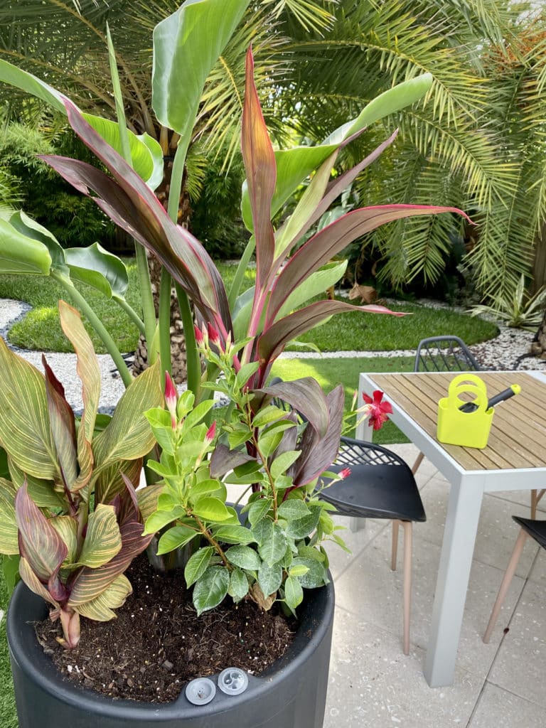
Question: Longest visible extent of the mandevilla plant seen at <256, 463>?
Answer: 45.7 cm

Question: I need the width of the mandevilla plant seen at <256, 463>.
Answer: 29.4 cm

Question: Compared to 40 cm, is the neon yellow bag seen at <464, 421> wider?
Answer: no

Question: Tell me the distance between the camera and the neon yellow bag seen at <464, 421>.
Answer: 190.4 cm

Question: Between the mandevilla plant seen at <256, 463> and the black plastic pot rim seen at <173, 707>, which is further from where the shot was taken?
Answer: the mandevilla plant

Question: In the actual world, the neon yellow bag seen at <464, 421> is how far from the black plastic pot rim seen at <173, 707>?
Answer: 118.6 cm

